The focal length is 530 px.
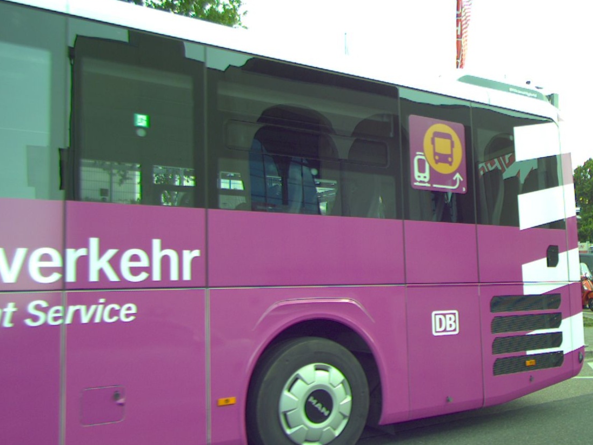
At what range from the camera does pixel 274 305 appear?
3.88m

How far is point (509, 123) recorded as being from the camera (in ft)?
16.9

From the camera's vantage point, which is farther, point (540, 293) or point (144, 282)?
point (540, 293)

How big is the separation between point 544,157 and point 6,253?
4708 mm

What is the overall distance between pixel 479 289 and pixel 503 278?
0.31 metres

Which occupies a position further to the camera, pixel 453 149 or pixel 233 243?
pixel 453 149

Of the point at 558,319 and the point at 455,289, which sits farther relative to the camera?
the point at 558,319

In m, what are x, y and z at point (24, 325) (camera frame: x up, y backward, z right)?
(-0.58, -3.29, -1.56)

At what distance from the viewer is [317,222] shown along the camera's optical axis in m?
4.12

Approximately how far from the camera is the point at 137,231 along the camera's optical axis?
11.8 feet

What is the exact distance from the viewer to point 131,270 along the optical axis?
3.56m

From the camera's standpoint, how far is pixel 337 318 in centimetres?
408

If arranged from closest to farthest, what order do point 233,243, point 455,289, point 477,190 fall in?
1. point 233,243
2. point 455,289
3. point 477,190

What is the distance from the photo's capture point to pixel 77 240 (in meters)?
3.45

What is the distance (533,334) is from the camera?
5.07m

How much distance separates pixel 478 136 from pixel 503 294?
2154mm

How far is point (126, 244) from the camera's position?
140 inches

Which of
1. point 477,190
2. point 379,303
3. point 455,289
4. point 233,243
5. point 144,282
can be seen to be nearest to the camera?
point 144,282

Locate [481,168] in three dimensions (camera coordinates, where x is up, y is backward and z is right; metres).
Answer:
(0.54, -5.33, 1.91)

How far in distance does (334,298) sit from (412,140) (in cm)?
153

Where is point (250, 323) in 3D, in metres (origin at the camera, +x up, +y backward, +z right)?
(-0.68, -3.78, -0.31)

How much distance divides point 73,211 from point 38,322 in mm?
659

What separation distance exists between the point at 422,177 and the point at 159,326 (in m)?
2.46
